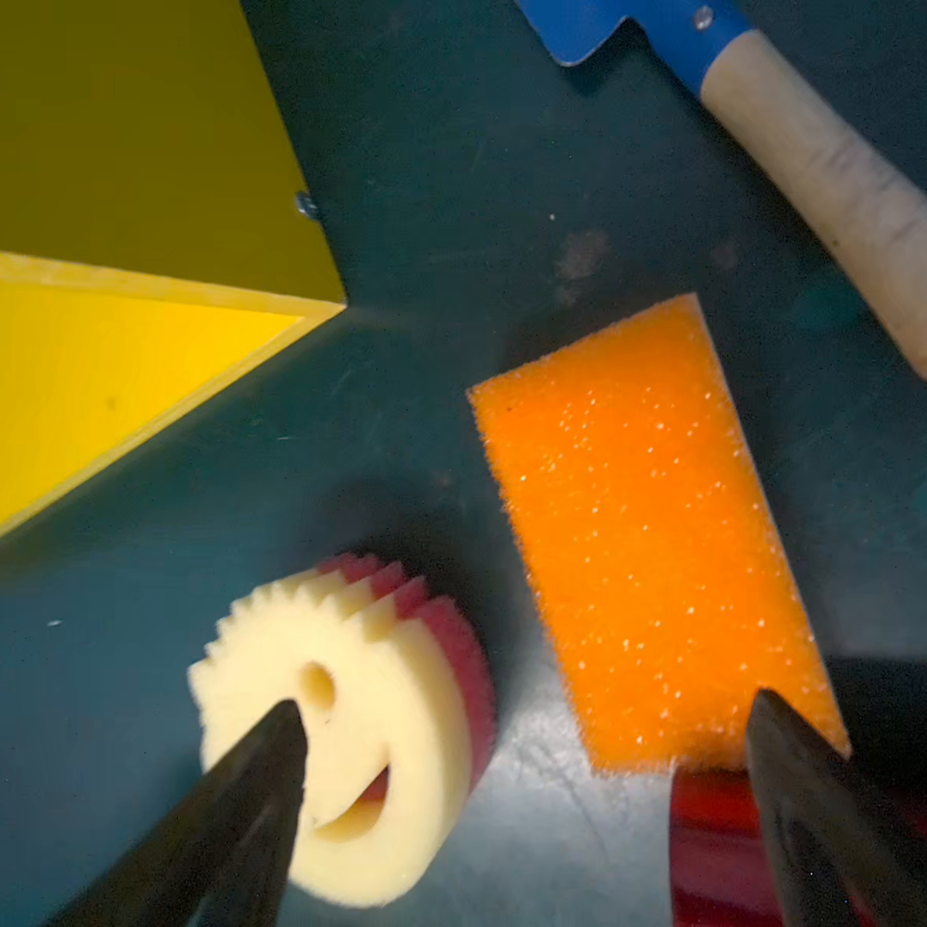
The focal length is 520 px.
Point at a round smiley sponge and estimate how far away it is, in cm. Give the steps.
Pixel: (343, 639)
Endpoints: (255, 590), (446, 836)
Apparent size = √((446 - 255)² + (836 - 590)²) = 311 px
True size ≈ 9.3 cm
Distance = focal length × true size / apparent size = 520 × 9.3 / 311 = 15.5 cm
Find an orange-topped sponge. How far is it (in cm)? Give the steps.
Pixel: (621, 461)
Endpoints: (538, 603), (772, 522)
Apparent size = √((772 - 538)² + (603 - 522)²) = 248 px
True size ≈ 6.7 cm
Distance = focal length × true size / apparent size = 520 × 6.7 / 248 = 14.0 cm
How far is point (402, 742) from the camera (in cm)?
15.5
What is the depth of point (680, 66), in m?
0.133
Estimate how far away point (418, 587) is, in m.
0.185
